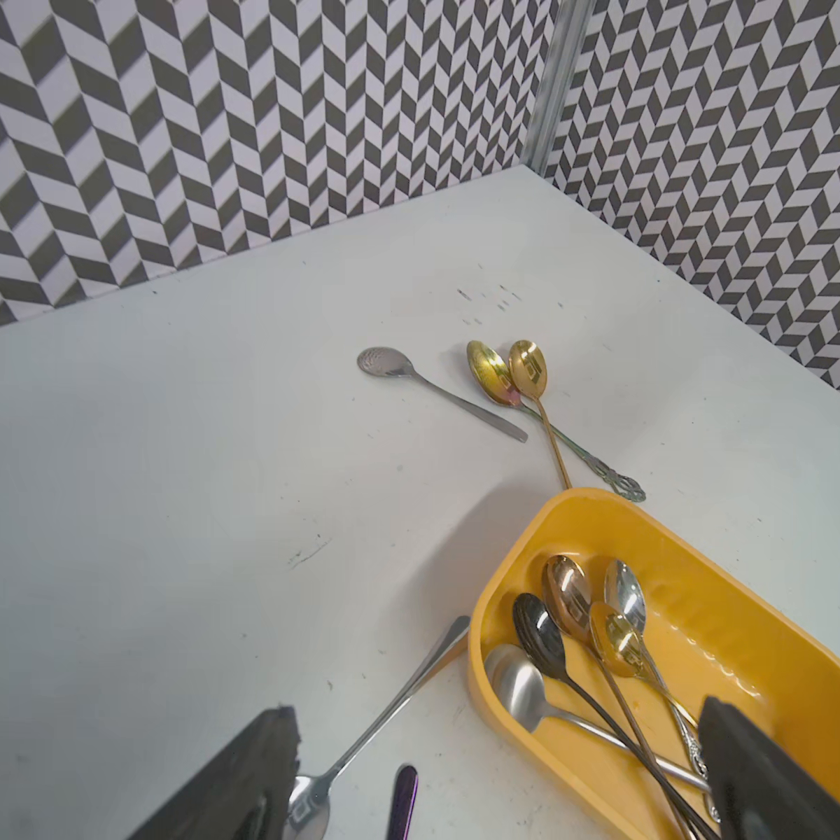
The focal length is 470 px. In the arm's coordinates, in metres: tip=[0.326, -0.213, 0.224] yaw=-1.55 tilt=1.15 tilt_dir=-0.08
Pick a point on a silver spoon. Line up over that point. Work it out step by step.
Silver spoon: at (381, 719)
Spot straight below the gripper: (394, 802)
Error right in the image ≈ -0.011 m
Error up in the image ≈ 0.036 m
Image right, in the arm's axes = (cos(yaw), sin(yaw)) = (cos(-1.55), sin(-1.55)) = (0.021, -1.000)
Image up, in the arm's axes = (-sin(yaw), cos(yaw)) = (1.000, 0.021)
Move = error right × image right + error up × image up = -0.011 × (0.021, -1.000) + 0.036 × (1.000, 0.021) = (0.036, 0.012) m
Goal = tip + move = (0.326, -0.213) + (0.036, 0.012) = (0.362, -0.201) m
Length of the move = √(0.036² + 0.012²) = 0.038 m
Lined up before moving (within 0.02 m)? 0.038 ≥ 0.02, so no
